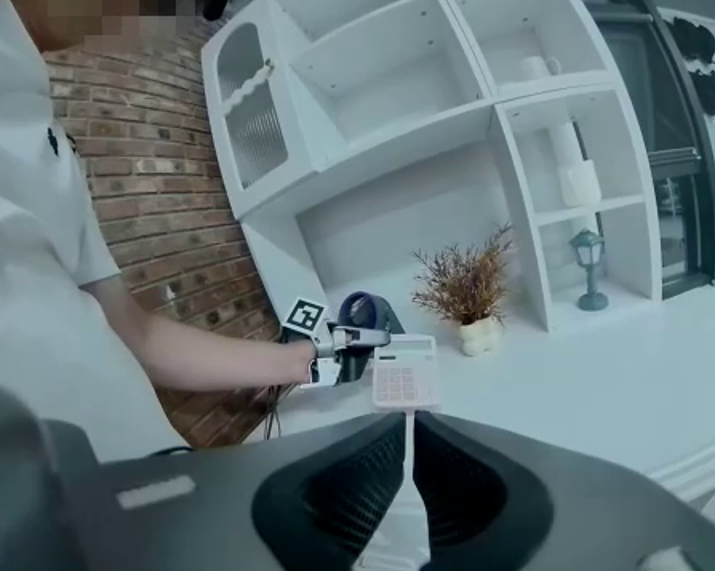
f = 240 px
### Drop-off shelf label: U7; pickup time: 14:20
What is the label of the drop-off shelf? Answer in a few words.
Shelf U7

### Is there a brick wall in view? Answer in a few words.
Yes, there is.

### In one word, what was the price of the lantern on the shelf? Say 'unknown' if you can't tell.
Unknown

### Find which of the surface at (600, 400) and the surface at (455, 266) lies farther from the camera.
The surface at (455, 266).

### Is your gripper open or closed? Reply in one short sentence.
I can't tell for certain from this view whether my gripper is open or closed.

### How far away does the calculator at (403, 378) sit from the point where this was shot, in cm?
39.5 cm.

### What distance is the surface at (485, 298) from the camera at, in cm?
43.2 cm.

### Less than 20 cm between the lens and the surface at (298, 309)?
Nope.

